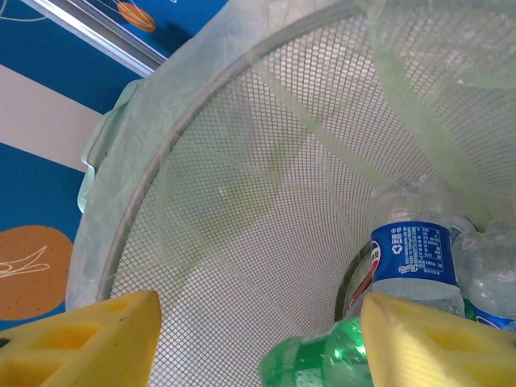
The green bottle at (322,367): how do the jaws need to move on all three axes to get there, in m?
Right 0.035 meters, down 0.093 meters, forward 0.044 meters.

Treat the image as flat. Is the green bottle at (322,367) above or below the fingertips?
Below.

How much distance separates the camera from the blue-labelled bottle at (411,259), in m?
0.212 meters.

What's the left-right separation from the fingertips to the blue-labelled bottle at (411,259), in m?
Right 0.102 meters.

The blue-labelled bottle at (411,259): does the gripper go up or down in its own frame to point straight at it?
Down.

